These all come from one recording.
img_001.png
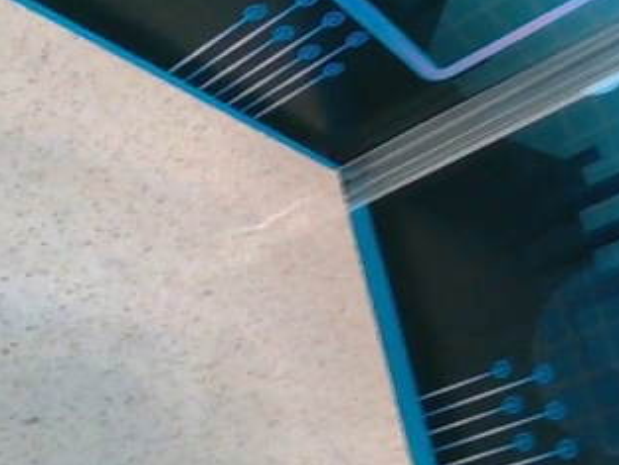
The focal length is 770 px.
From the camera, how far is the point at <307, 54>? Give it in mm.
687 mm
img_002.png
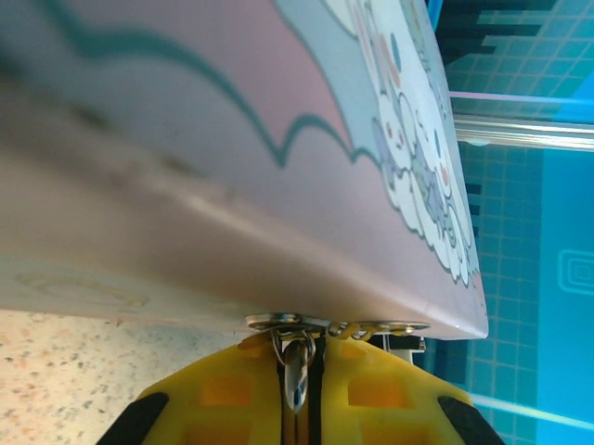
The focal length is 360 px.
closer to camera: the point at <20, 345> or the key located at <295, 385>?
the key located at <295, 385>
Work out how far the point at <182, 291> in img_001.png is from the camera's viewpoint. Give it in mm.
550 mm
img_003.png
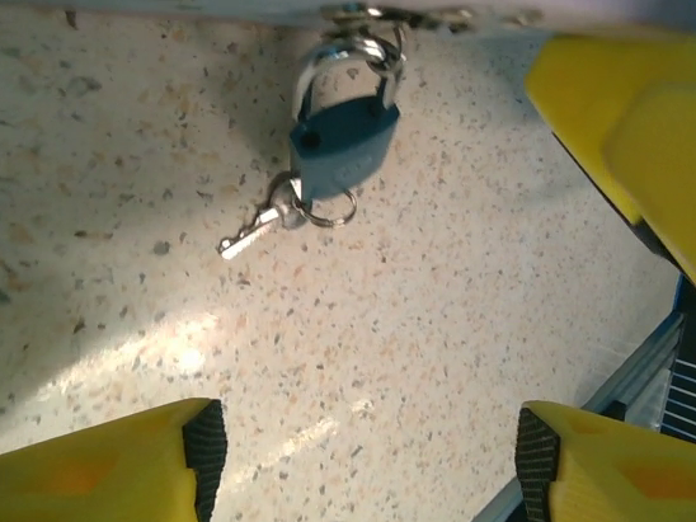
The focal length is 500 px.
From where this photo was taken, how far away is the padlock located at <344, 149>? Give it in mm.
107 mm
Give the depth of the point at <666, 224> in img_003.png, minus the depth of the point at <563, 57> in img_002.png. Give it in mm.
-465 mm
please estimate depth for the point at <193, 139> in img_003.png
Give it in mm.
110 mm
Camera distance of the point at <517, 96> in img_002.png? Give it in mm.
634 mm
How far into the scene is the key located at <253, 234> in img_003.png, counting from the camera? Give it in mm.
128 mm
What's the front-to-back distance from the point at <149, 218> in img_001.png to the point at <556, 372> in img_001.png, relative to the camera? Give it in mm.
159 mm
